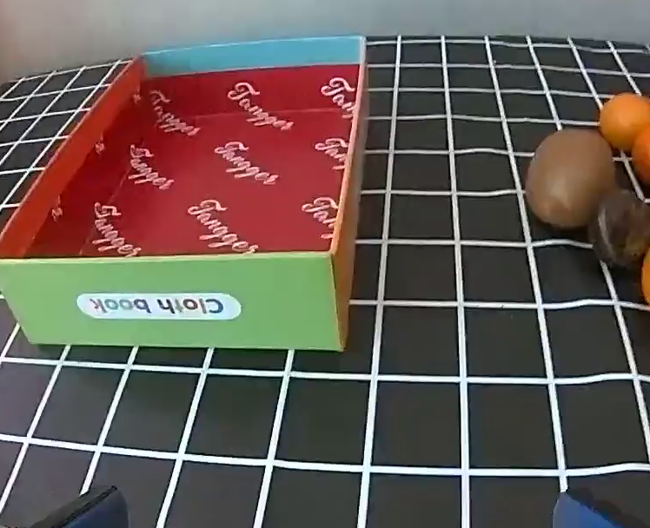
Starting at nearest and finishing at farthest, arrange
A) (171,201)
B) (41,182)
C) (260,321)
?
(260,321), (41,182), (171,201)

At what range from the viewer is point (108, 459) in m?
0.258

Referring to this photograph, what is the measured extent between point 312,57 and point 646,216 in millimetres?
249

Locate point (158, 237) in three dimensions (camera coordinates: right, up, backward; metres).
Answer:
(-0.096, 0.016, -0.368)

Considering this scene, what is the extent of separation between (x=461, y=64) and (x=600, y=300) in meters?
0.276

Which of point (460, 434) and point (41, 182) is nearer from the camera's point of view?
point (460, 434)

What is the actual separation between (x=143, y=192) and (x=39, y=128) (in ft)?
0.588

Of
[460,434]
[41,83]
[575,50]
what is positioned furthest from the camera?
[41,83]

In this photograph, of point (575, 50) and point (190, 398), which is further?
point (575, 50)

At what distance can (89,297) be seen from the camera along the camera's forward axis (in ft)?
0.919

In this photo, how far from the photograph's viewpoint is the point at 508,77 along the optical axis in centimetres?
48.6

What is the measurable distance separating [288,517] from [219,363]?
8.7 centimetres

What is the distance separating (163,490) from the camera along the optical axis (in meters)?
0.246

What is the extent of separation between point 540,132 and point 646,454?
0.253m

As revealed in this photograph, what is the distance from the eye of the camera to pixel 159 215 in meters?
0.384

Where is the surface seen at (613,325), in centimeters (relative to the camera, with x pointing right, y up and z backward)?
(13.6, -2.7, -28.7)

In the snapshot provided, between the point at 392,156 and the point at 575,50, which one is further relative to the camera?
the point at 575,50

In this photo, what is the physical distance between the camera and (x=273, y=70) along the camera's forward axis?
449 mm

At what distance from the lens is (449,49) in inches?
21.05

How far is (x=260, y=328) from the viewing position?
0.928 ft

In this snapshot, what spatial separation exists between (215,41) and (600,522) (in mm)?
604

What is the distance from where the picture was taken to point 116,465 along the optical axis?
0.256m

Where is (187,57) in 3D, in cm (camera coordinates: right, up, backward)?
(-9.9, 15.0, -44.7)
